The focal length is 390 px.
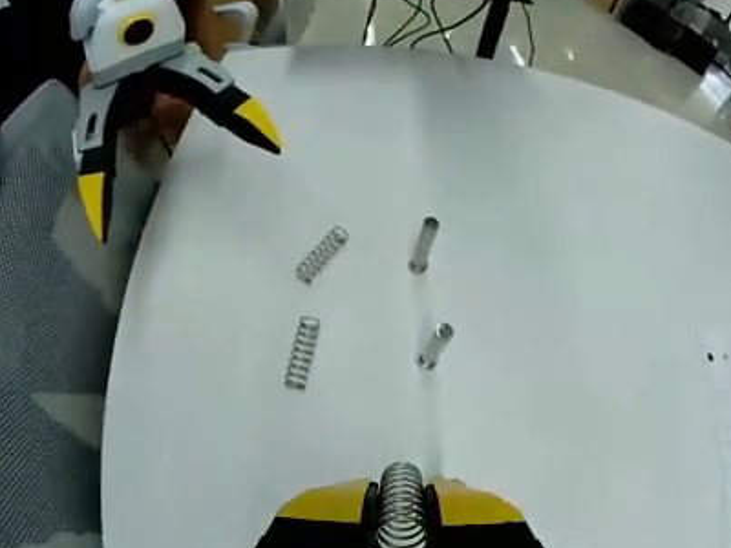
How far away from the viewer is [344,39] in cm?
202.0

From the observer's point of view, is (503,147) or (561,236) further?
(503,147)

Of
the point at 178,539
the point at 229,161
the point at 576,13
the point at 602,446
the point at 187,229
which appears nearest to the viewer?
the point at 178,539

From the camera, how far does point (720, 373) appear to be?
279 millimetres

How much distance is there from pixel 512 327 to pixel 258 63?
47.5 centimetres

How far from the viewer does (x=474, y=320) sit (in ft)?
0.97

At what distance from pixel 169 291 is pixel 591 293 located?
375mm

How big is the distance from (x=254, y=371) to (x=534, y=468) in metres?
0.22

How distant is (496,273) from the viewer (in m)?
0.32

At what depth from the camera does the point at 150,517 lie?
0.678ft

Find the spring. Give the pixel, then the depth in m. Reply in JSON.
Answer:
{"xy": [401, 510], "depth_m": 0.100}

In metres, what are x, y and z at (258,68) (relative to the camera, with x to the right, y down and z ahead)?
(-0.150, -0.286, 0.469)

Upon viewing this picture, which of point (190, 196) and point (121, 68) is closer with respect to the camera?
point (121, 68)

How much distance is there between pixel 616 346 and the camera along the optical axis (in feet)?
0.95

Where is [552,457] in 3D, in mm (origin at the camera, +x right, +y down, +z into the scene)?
(140, 136, 242)

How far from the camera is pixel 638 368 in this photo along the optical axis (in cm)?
28.0

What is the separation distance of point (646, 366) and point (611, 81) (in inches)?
108.96

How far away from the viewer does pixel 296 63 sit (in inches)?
18.80
